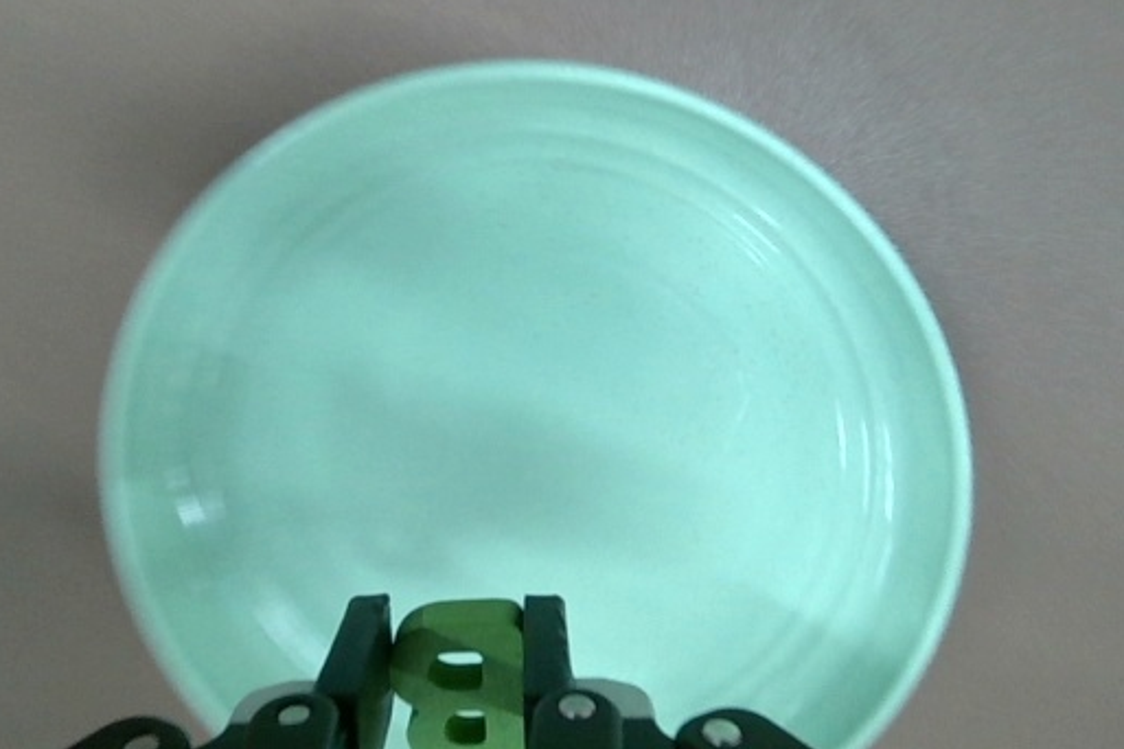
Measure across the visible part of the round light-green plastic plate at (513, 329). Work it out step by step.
Actual size ≈ 19.0 cm
Opposite edges: (109, 381), (965, 425)
Size in the image = √((965 - 109)² + (425 - 381)²) = 857 px
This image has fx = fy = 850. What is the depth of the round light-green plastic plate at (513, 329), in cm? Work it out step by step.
Depth = focal length · actual size / size in the image = 850 · 19.0 / 857 = 18.8 cm
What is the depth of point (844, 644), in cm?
20.1
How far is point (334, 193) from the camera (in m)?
0.195
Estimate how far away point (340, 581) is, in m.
0.221
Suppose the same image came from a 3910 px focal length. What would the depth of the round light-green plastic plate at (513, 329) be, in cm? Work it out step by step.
Depth = focal length · actual size / size in the image = 3910 · 19.0 / 857 = 86.7 cm
